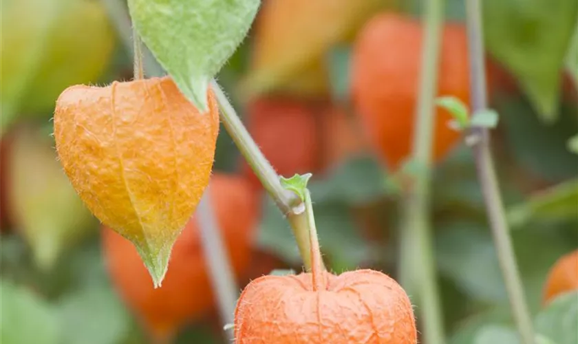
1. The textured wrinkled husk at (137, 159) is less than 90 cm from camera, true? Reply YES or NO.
YES
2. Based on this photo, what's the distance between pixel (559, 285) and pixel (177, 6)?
As the crow flies, pixel (559, 285) to pixel (177, 6) is 22.9 cm.
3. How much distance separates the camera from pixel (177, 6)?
Seen from the camera, pixel (177, 6) lies at a depth of 35.9 cm.
